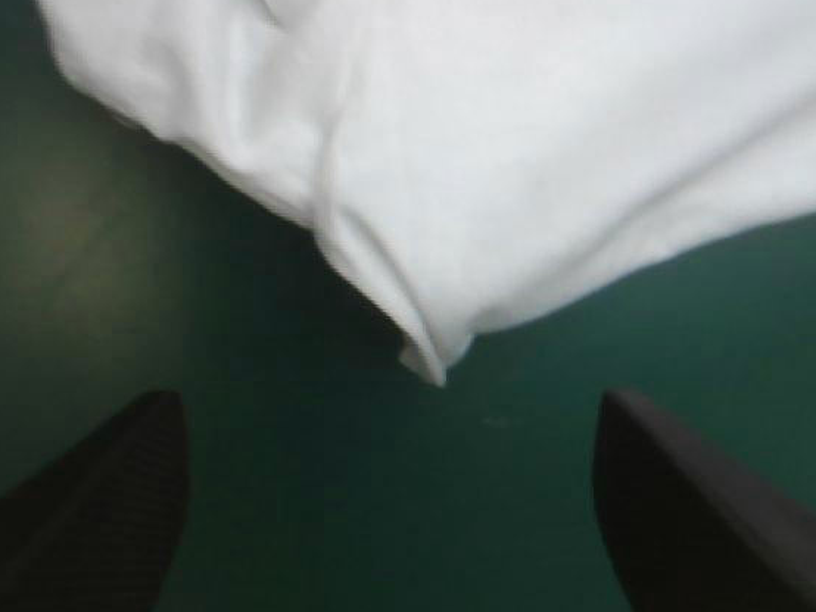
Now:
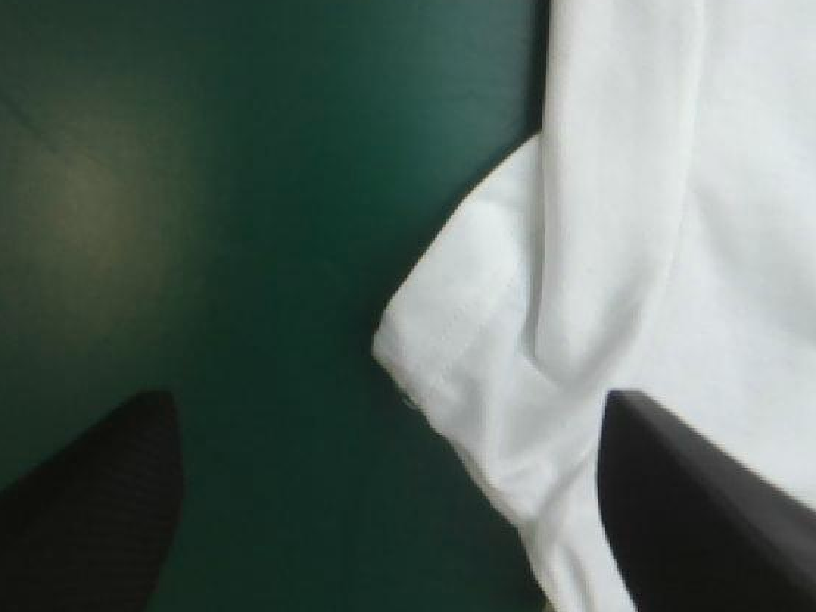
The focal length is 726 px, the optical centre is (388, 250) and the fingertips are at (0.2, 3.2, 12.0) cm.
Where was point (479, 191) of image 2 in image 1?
out of view
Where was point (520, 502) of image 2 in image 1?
[283, 182]
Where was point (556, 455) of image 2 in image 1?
[307, 108]
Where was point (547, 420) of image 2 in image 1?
[281, 67]
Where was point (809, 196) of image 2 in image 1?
out of view
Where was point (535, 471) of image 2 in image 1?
[290, 139]
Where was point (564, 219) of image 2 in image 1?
out of view
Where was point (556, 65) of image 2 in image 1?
out of view
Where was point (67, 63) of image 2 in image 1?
out of view
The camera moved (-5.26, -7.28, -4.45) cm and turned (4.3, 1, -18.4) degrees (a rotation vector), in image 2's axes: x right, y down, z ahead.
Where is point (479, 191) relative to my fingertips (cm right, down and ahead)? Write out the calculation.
Same point in image 1: out of view, so can't triangulate
Depth ≈ 19.4 cm
Right of the camera = (x − centre x) × depth / focal length = (479 − 388) × 19.4 / 726 = 2.4 cm
Down from the camera = (y − centre y) × depth / focal length = (191 − 250) × 19.4 / 726 = -1.6 cm
Offset = (right, down, depth) − fingertips = (2.4, -1.6, 19.4) − (0.2, 3.2, 12.0) = (2.2, -4.8, 7.4) cm
Would closing now pinch that exact spot? no
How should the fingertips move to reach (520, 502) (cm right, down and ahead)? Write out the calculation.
Same point in image 1: (283, 182)
Lens distortion: small
Corrected for the turn = (283, 182) rotated by (-4.3, -1, 18.4) degrees = (289, 204)
Shift in y = 204 − 502 = -298 px
Pixels from centre = 204 − 250 = -46 px
Depth = (focal length × move down − pixels from centre × move ahead) / shift = (726 × (-7.28) − (-46) × (-4.45)) / (-298) = (-5285.28 − 204.7) / (-298) = -5489.98 / (-298) = 18.4 cm
Right of the camera = (x − centre x) × depth / focal length = (520 − 388) × 18.4 / 726 = 3.3 cm
Down from the camera = (y − centre y) × depth / focal length = (502 − 250) × 18.4 / 726 = 6.4 cm
Offset = (right, down, depth) − fingertips = (3.3, 6.4, 18.4) − (0.2, 3.2, 12.0) = (3.1, 3.2, 6.4) cm
Would closing now pinch that exact spot? no
